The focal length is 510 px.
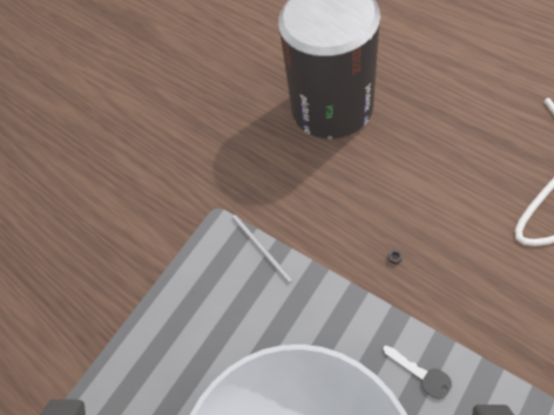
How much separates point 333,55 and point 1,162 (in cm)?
33.5

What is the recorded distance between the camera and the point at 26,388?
383 mm

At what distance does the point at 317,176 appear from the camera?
43.8 centimetres

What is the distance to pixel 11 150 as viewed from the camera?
1.616ft

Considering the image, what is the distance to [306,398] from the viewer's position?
0.348 meters

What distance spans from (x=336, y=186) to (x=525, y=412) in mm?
211

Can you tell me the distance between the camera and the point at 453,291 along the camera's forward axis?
379 millimetres

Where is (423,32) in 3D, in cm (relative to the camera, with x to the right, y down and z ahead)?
(14.2, -17.0, 49.9)

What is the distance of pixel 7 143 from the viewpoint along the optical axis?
1.632ft

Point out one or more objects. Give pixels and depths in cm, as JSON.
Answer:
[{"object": "key", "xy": [427, 378], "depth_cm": 34.9}, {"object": "can", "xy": [330, 58], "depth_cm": 36.2}, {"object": "nut", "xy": [394, 252], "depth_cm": 39.4}]

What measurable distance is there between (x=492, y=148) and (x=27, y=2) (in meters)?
0.532

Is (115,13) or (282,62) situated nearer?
(282,62)

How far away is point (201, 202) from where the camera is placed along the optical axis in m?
0.440

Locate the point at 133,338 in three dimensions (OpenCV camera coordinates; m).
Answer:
(-0.110, 0.100, 0.390)

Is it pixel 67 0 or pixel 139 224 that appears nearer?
pixel 139 224

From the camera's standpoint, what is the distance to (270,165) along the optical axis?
44.9 centimetres

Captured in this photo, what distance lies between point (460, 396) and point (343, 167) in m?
0.199

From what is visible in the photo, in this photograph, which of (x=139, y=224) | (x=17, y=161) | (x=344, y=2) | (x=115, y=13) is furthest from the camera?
(x=115, y=13)
